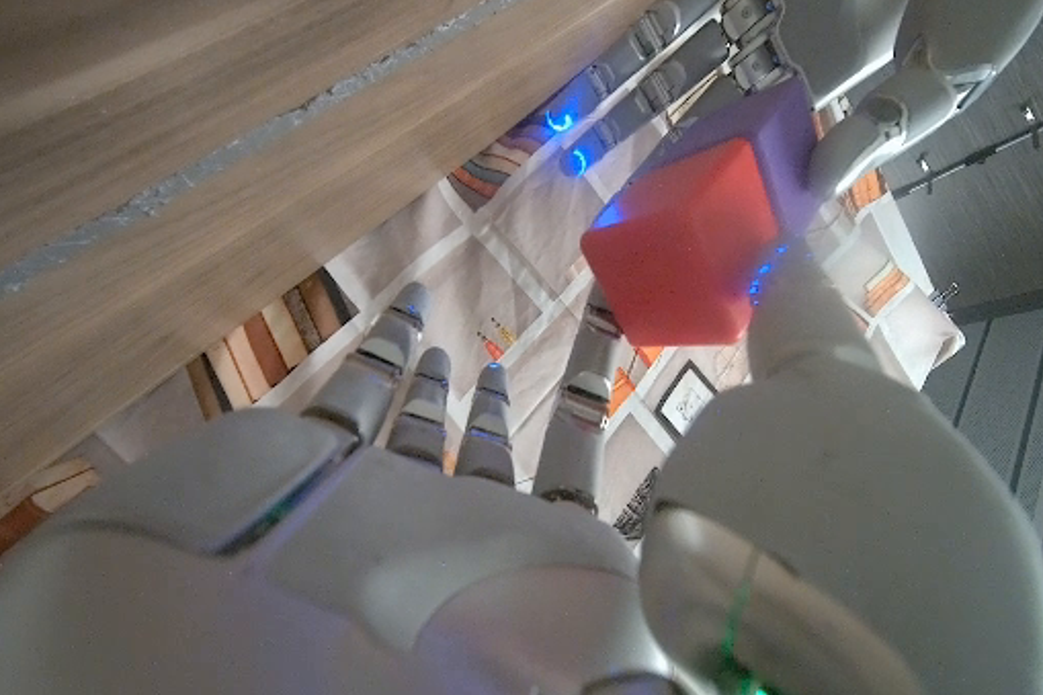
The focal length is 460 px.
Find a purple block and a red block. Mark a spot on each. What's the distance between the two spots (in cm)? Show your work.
Purple block: at (771, 117), depth ≈ 13.6 cm
Red block: at (679, 238), depth ≈ 12.5 cm
Gap across the image ≈ 4.7 cm
Depth gap = 13.6 - 12.5 = 1.1 cm
Total distance = √(gap across the image² + depth gap²) = √(4.7² + 1.1²) = 4.8 cm
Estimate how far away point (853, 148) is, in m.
0.142
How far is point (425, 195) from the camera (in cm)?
57.3
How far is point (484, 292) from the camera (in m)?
0.587
